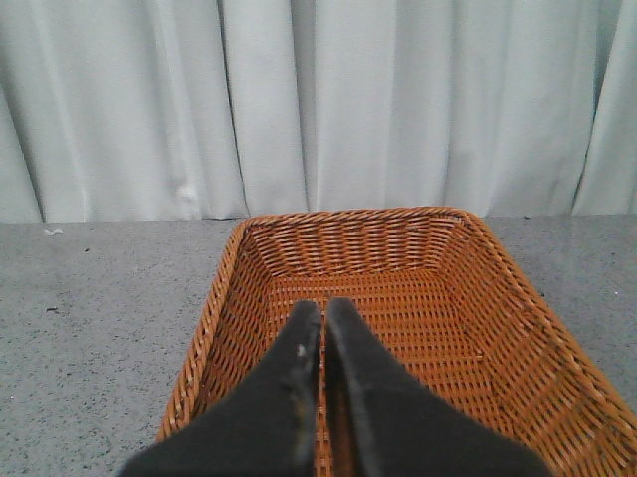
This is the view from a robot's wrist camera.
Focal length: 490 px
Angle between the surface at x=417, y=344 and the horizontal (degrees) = 1
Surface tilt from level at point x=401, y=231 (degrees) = 77
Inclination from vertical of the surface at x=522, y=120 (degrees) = 4
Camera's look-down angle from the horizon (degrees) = 26
